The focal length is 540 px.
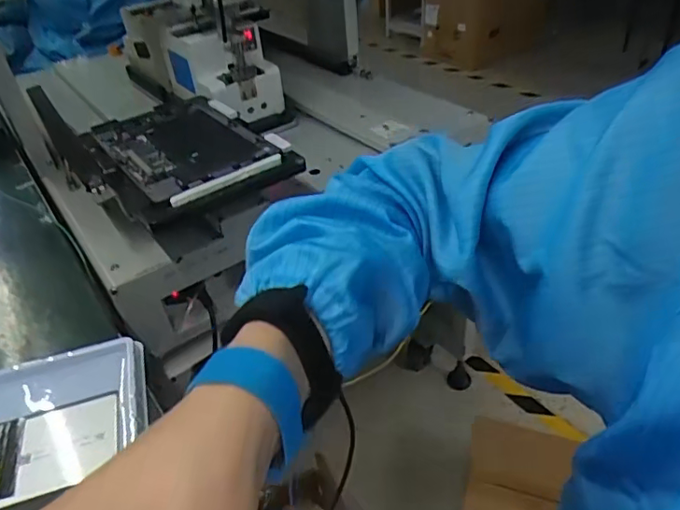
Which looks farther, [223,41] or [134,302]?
[223,41]

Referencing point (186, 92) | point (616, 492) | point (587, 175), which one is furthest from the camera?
point (186, 92)

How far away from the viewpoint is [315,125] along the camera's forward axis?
3.163 ft

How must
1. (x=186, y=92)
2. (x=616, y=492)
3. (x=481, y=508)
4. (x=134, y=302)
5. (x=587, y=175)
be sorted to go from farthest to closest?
1. (x=186, y=92)
2. (x=481, y=508)
3. (x=134, y=302)
4. (x=616, y=492)
5. (x=587, y=175)

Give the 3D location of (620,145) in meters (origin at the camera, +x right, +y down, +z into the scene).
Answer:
(0.125, -0.049, 0.241)

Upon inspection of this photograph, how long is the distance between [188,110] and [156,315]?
344 mm

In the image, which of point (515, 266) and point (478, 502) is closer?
point (515, 266)

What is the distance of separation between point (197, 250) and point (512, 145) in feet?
1.610

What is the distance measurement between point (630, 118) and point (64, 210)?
80.8 cm

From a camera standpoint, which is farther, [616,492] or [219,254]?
[219,254]

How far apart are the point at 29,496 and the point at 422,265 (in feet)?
1.053

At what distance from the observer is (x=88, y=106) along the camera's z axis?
1.146m

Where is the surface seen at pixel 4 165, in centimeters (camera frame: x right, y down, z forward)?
(-53.1, -14.1, 85.3)

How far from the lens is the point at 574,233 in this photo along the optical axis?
0.263 m

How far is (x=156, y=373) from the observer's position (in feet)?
2.414

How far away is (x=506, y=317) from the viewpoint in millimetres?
341

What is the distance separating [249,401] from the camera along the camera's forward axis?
0.656ft

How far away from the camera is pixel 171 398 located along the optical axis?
2.391ft

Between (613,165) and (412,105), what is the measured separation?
0.834m

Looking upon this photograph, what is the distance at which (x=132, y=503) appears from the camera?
0.578 feet

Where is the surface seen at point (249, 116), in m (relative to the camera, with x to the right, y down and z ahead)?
(-0.162, -0.249, 0.966)

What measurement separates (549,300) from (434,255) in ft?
0.243

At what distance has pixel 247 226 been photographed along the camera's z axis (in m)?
0.714
